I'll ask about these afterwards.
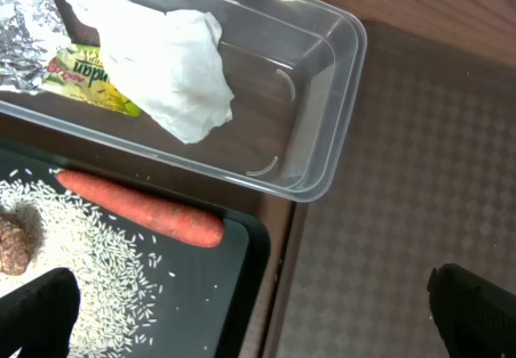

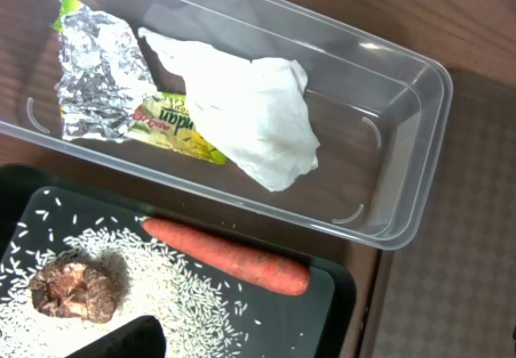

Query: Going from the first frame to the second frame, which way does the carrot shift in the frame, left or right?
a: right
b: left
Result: a
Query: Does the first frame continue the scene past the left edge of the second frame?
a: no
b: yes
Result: a
